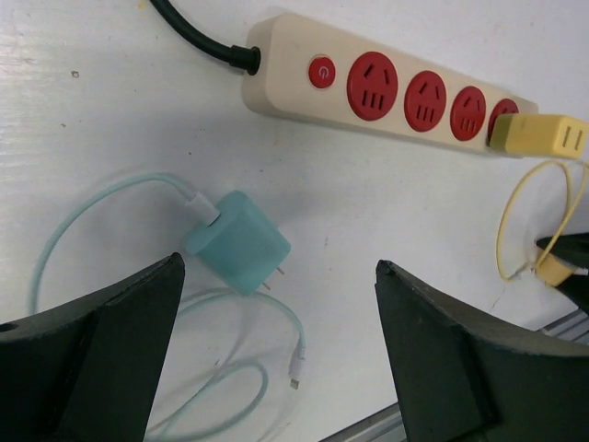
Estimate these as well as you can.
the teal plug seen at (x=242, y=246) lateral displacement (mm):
left 21
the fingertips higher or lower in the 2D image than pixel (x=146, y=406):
higher
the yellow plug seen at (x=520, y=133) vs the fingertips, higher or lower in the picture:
higher
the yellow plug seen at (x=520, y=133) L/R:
right
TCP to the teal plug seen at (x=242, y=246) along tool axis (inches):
1.2
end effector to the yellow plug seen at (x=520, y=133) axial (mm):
123
